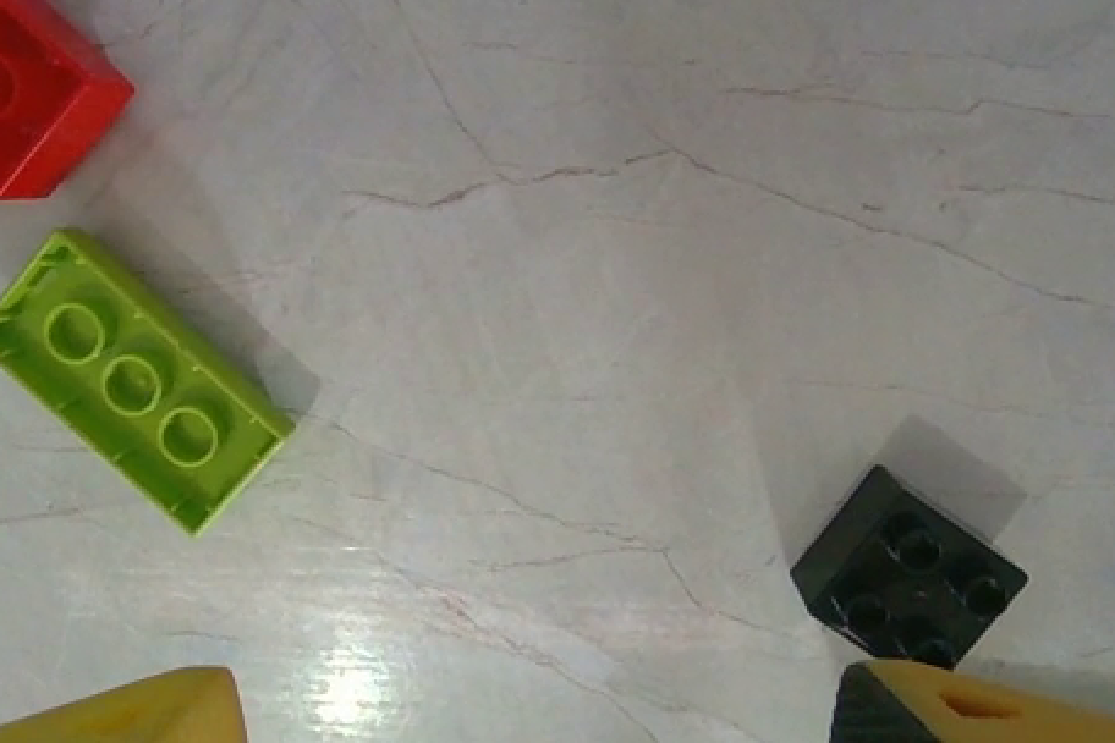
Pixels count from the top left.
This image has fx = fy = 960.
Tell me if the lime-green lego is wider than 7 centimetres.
No.
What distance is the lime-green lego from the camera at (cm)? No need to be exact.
Approx. 20 centimetres.
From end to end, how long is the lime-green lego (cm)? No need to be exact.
Approx. 6 centimetres.
